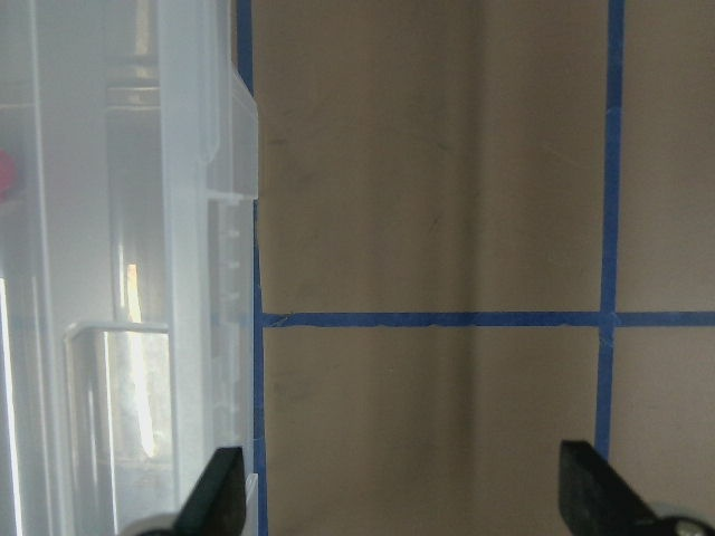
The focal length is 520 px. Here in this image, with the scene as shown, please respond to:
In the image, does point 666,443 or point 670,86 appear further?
point 666,443

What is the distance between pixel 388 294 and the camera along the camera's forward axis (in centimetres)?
35.1

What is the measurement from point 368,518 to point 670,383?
22.8cm

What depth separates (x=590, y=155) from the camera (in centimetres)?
33.7

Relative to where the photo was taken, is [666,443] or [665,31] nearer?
[665,31]

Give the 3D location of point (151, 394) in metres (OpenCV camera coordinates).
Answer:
(-0.143, 0.087, 0.355)

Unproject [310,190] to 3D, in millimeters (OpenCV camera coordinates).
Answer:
(-33, -52, 346)

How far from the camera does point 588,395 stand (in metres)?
0.353

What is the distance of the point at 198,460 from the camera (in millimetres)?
199

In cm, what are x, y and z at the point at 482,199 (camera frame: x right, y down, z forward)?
(8.1, -4.5, 34.3)

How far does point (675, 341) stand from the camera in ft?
1.138

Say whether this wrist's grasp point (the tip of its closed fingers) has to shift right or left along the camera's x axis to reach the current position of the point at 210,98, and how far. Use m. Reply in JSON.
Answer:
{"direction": "left", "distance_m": 0.064}

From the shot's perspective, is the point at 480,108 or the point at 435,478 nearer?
the point at 480,108

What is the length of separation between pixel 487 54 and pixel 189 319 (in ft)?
0.839

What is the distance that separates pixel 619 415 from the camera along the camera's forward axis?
1.159ft

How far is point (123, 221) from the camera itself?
34.2cm

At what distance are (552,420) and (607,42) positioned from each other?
0.822ft

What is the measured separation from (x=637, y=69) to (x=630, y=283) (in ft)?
0.451

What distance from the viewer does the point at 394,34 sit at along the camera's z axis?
33.4 centimetres

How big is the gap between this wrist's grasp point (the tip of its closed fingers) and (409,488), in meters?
0.227

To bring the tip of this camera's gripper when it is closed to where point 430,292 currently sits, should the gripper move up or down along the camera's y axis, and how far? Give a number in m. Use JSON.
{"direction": "up", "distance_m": 0.042}

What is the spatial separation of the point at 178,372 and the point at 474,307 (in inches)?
8.35

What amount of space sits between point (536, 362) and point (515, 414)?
0.039m

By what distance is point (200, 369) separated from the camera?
0.640ft

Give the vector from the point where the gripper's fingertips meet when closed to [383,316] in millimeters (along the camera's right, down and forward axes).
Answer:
(4, -25, 193)
